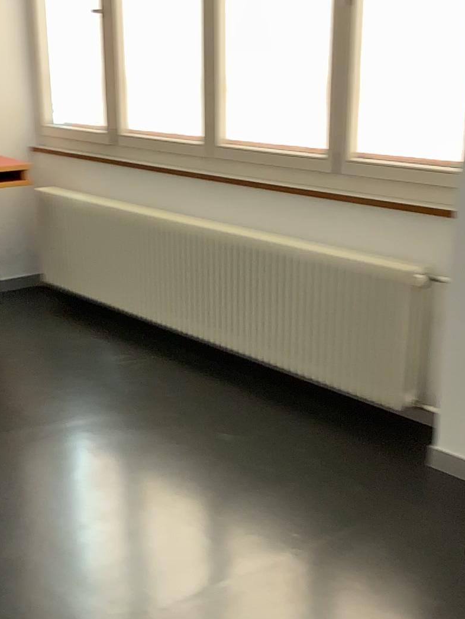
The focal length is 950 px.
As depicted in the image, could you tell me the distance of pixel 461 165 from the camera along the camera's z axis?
129 inches

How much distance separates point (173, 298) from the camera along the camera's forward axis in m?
5.00

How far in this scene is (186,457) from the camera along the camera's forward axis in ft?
12.1

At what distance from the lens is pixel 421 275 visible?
3.81 metres

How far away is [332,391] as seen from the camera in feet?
13.9

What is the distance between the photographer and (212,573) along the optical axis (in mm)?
2860

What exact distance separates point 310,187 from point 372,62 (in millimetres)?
606

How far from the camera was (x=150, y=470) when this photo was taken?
11.7 ft

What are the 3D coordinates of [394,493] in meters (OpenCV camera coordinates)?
(0.58, 0.66, 3.39)

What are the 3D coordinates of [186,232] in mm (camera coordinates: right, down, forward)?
(-237, -392, 4830)

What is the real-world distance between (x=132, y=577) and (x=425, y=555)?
92 centimetres

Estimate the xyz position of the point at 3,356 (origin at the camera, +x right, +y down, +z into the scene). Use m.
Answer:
(-1.20, 0.24, 4.91)

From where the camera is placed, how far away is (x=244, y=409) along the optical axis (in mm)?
4202

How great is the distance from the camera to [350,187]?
4143 mm
